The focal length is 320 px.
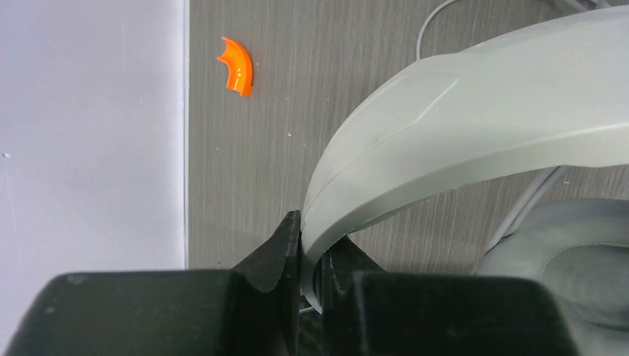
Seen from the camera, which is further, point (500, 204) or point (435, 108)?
point (500, 204)

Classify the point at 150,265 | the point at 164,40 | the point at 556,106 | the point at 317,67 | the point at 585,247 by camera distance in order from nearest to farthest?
the point at 556,106 < the point at 585,247 < the point at 317,67 < the point at 164,40 < the point at 150,265

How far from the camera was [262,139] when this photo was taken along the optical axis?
0.473 metres

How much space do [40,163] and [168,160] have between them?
185 mm

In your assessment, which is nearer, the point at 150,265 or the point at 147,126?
the point at 147,126

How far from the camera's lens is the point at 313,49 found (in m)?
0.406

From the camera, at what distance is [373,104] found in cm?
9.7

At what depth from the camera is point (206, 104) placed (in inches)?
20.48

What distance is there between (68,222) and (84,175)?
0.231ft

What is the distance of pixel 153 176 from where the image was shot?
1.796 ft

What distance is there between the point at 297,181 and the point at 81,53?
33.4 centimetres

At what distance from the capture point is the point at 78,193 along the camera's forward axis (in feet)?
1.488

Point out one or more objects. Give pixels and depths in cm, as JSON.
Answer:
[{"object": "headband", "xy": [460, 125], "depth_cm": 7.0}]

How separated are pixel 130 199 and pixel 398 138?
21.52 inches

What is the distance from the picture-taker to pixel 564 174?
29.7 centimetres

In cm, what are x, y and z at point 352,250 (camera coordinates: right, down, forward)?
(1.1, 2.1, 9.6)

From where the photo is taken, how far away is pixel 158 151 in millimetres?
544

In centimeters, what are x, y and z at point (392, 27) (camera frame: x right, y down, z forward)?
(8.7, -16.9, 35.3)
